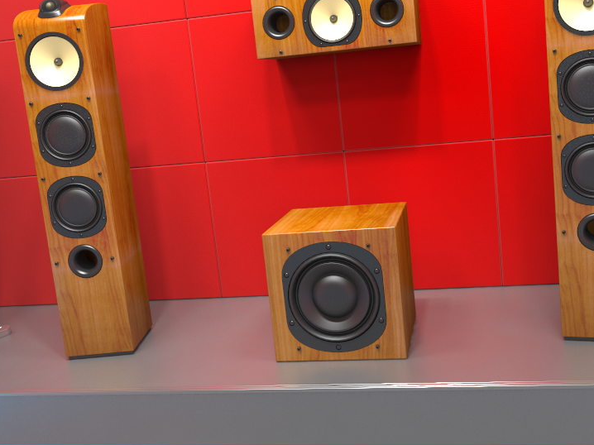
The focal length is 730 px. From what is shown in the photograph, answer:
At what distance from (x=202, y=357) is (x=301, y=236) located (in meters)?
0.49

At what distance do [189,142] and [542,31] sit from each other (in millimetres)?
1249

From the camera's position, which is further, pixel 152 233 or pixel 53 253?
pixel 152 233

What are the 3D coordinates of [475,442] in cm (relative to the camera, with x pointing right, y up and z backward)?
(43, -53, -177)

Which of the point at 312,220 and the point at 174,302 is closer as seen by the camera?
the point at 312,220

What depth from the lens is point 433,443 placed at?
5.87 ft

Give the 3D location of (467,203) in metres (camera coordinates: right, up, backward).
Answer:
(0.57, 0.06, -2.43)

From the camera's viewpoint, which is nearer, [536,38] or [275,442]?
[275,442]

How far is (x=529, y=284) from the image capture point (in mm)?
2443

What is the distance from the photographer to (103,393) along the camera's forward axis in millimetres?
1968

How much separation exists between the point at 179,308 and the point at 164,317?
3.8 inches

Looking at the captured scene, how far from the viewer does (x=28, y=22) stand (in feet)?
6.73

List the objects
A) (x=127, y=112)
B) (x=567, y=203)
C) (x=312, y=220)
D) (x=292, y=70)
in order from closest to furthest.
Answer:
(x=567, y=203)
(x=312, y=220)
(x=292, y=70)
(x=127, y=112)

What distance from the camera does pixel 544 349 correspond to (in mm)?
1905

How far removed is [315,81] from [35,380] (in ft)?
4.15

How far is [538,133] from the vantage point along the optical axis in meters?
2.33

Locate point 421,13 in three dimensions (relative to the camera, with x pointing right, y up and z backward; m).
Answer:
(0.40, 0.68, -2.34)

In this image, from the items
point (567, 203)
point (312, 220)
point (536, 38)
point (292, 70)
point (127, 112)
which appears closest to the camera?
point (567, 203)

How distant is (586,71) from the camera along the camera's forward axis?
177cm

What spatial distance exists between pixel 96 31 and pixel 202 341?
0.97 metres

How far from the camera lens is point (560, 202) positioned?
187cm

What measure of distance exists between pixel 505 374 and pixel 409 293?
409mm

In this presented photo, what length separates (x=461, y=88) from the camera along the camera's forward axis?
2358 mm
